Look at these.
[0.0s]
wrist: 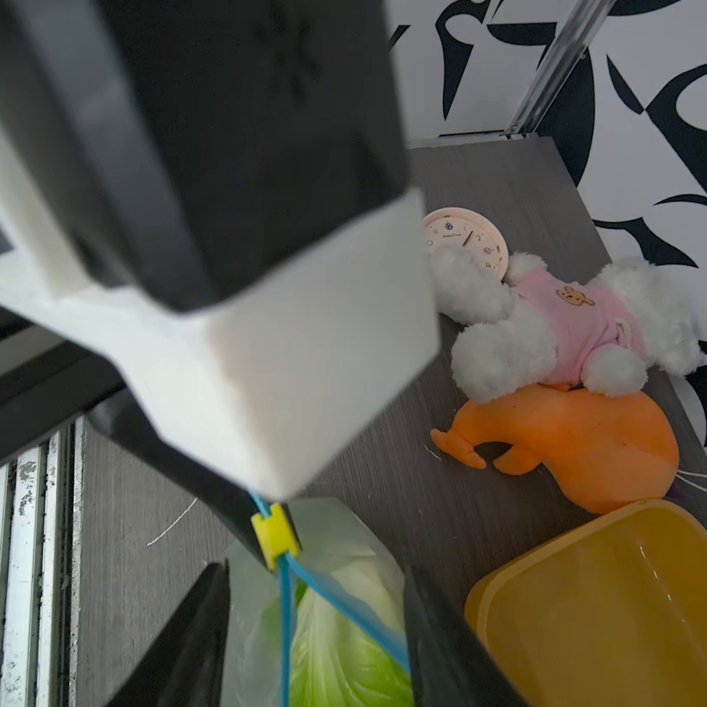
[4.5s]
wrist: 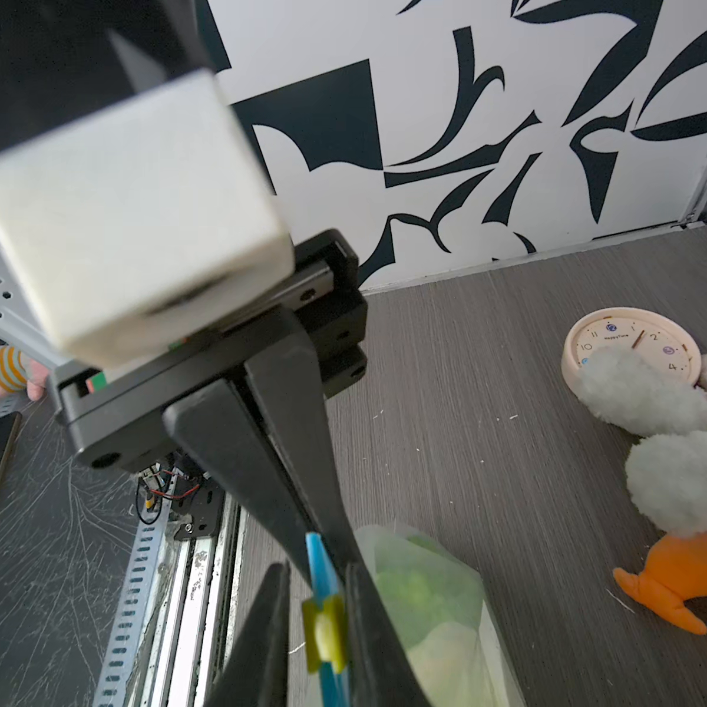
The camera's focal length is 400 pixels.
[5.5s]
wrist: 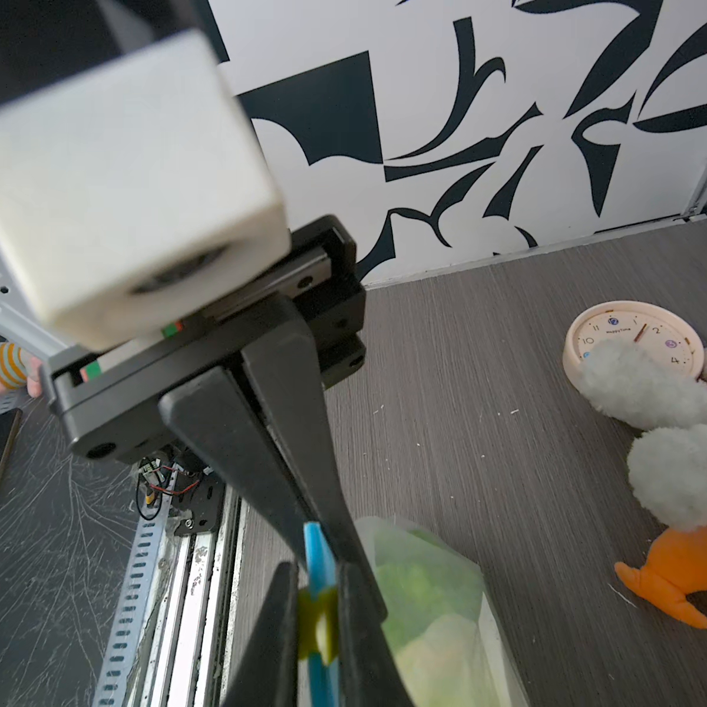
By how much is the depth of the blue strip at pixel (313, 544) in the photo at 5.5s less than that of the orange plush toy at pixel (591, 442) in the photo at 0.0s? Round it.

27 cm

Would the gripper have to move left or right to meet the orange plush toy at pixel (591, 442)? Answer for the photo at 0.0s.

Right

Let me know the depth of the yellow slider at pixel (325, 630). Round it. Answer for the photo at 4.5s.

9 cm

